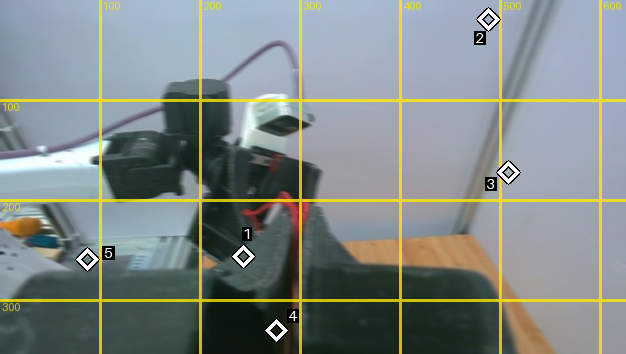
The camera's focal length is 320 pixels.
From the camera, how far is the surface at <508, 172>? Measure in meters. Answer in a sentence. The camera is separated from the surface at <508, 172> by 0.694 m.
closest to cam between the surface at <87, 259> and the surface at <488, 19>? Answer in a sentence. The surface at <87, 259> and the surface at <488, 19> differ in depth, and the closer of them is the surface at <488, 19>.
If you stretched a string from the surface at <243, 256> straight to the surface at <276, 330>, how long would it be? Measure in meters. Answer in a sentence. A string stretched from the surface at <243, 256> to the surface at <276, 330> would measure 0.023 m.
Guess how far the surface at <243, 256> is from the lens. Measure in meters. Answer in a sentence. The camera sees the surface at <243, 256> at a depth of 0.086 m.
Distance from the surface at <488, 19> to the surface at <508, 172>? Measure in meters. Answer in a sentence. distance from the surface at <508, 172> to the surface at <488, 19> is roughly 0.324 m
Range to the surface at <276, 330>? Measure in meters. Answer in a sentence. The surface at <276, 330> has a depth from the camera of 0.070 m.
